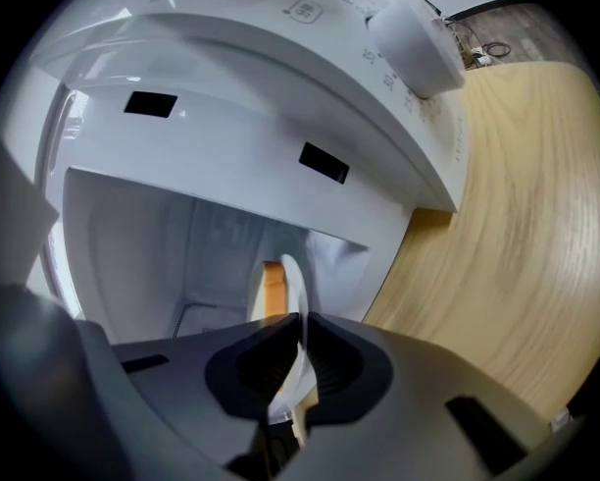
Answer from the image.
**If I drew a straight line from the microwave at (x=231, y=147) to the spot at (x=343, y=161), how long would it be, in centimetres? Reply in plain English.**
The distance separating the microwave at (x=231, y=147) and the spot at (x=343, y=161) is roughly 5.0 centimetres.

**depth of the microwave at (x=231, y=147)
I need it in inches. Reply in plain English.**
The microwave at (x=231, y=147) sits 1.9 inches from the camera.

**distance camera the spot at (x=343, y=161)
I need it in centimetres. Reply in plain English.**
The spot at (x=343, y=161) is at a depth of 6.5 centimetres.

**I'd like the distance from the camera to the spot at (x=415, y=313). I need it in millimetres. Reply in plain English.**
The spot at (x=415, y=313) is at a depth of 93 millimetres.

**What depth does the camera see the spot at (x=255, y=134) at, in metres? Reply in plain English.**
The spot at (x=255, y=134) appears at a camera distance of 0.049 metres.

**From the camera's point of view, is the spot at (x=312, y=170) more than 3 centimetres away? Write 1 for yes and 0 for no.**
1

